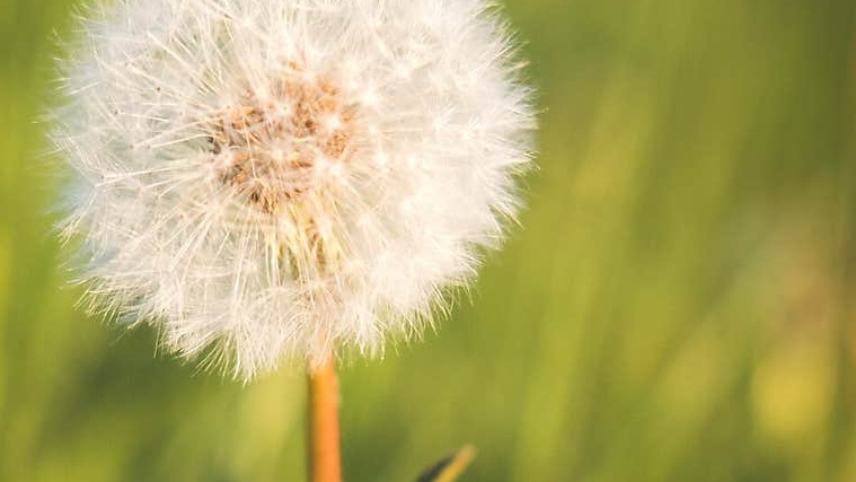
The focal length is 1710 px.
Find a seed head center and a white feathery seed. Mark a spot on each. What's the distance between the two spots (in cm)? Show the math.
Seed head center: at (282, 141), depth ≈ 16.6 cm
White feathery seed: at (289, 132), depth ≈ 16.6 cm
Offset across the image ≈ 0.1 cm
Depth offset = 16.6 − 16.6 = 0.0 cm
Straight-line distance = √(offset across the image² + depth offset²) = √(0.1² + 0.0²) = 0.1 cm
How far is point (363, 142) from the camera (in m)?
0.169
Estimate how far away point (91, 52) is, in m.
0.176
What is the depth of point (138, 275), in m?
0.166
